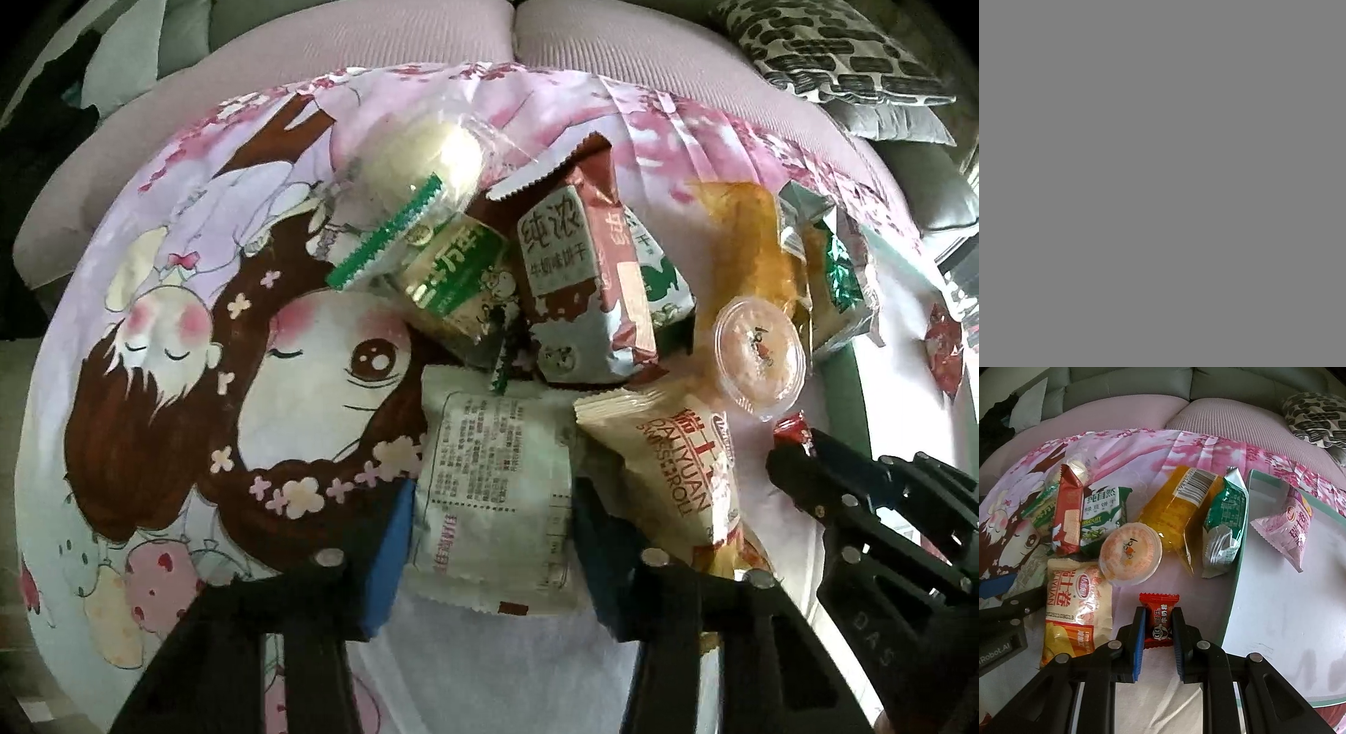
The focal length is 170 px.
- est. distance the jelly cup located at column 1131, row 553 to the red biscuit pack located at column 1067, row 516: 3 in
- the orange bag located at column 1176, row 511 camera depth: 5 in
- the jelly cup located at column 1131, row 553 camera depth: 5 in
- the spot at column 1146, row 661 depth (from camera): 4 in
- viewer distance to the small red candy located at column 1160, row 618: 4 in
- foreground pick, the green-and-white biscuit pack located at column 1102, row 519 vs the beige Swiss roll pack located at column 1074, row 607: the beige Swiss roll pack
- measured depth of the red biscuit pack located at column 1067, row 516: 5 in
